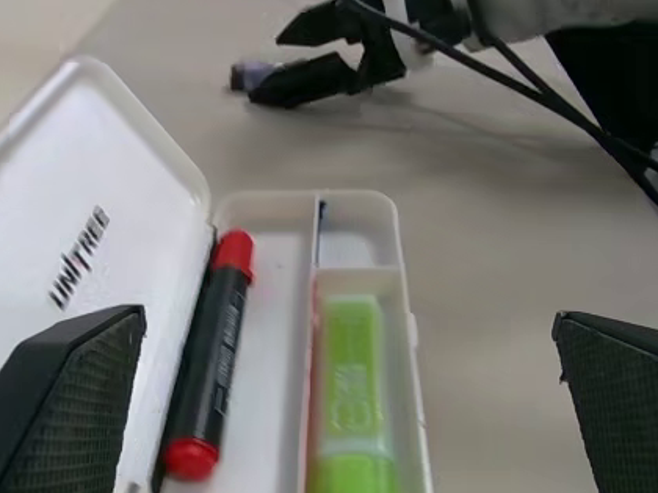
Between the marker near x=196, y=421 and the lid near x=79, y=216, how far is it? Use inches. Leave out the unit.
3

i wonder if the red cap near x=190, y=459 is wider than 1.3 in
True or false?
false

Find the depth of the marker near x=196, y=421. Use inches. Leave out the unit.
8

